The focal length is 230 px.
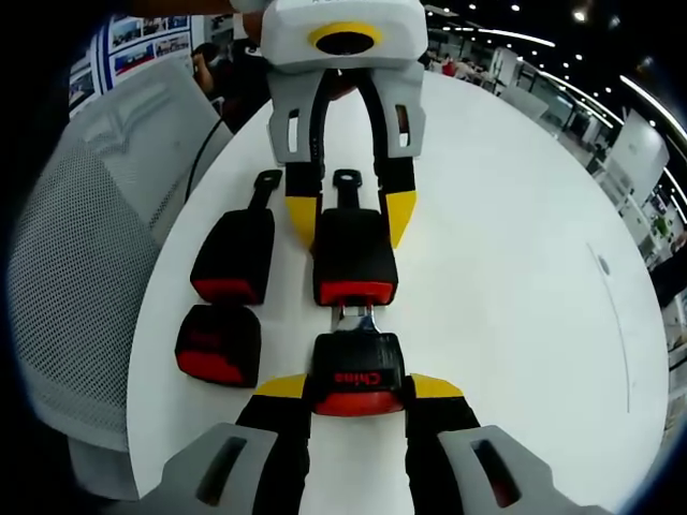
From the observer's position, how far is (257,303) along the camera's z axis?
0.473 ft

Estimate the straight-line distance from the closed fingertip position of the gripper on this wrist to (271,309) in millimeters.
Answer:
73

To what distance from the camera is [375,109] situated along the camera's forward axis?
115mm

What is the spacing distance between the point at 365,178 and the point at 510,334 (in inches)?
8.33

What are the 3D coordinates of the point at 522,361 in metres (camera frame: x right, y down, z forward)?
(0.142, 0.079, 0.137)

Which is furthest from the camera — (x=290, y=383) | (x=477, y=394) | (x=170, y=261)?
(x=170, y=261)

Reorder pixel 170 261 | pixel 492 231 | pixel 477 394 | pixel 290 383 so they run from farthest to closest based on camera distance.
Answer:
pixel 492 231
pixel 170 261
pixel 477 394
pixel 290 383

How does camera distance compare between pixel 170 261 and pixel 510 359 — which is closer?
pixel 510 359

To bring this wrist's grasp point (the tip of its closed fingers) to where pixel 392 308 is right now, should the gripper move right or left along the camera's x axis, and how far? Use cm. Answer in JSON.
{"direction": "right", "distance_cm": 2.6}

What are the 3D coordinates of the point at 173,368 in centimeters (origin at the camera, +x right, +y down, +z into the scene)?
(-13.2, 7.6, 11.8)

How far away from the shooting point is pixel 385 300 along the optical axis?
15.0 centimetres

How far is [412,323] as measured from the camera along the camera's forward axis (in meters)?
0.154

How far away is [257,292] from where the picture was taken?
0.138 metres

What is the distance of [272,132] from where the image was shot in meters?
0.116

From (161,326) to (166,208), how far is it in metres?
0.159

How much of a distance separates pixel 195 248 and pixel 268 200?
0.280 feet

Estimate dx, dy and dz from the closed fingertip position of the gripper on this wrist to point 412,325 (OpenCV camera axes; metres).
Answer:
(0.040, -0.020, 0.028)

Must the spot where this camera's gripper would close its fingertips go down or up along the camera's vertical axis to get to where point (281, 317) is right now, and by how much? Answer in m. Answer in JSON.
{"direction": "up", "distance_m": 0.027}

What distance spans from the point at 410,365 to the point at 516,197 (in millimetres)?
287

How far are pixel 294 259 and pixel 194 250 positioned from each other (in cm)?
10.0

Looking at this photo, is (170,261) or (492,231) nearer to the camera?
(170,261)

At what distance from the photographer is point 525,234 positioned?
216 mm

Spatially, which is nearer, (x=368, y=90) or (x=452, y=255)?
(x=368, y=90)

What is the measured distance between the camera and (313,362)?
0.379ft

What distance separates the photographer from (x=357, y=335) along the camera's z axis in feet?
0.404

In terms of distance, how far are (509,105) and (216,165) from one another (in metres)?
1.452

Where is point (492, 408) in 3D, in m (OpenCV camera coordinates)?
(0.103, 0.104, 0.119)
